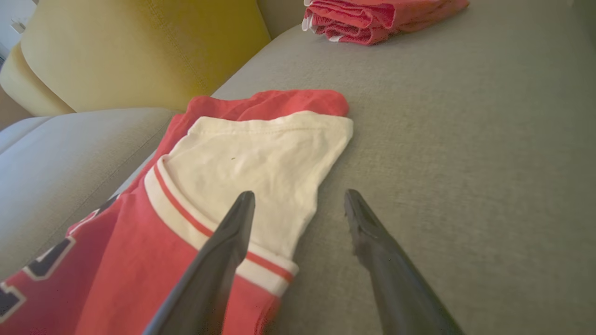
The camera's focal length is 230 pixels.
By what amount is point column 161, row 25 deeper than point column 531, row 299?
(A) 31.1 cm (B) 68.2 cm
Answer: A
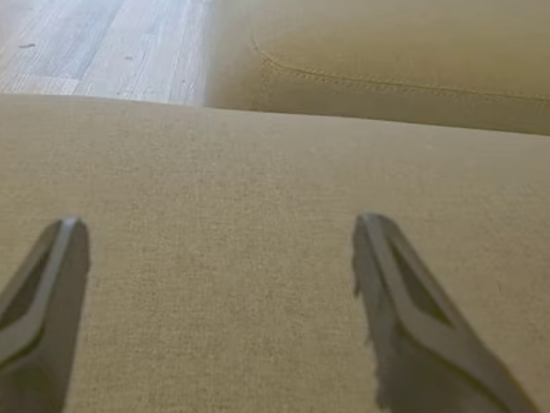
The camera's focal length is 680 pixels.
By what amount is point column 512, row 303 deeper than point column 308, row 382?
(A) 11.9 cm (B) 3.3 cm (C) 5.1 cm (D) 7.8 cm
Answer: C
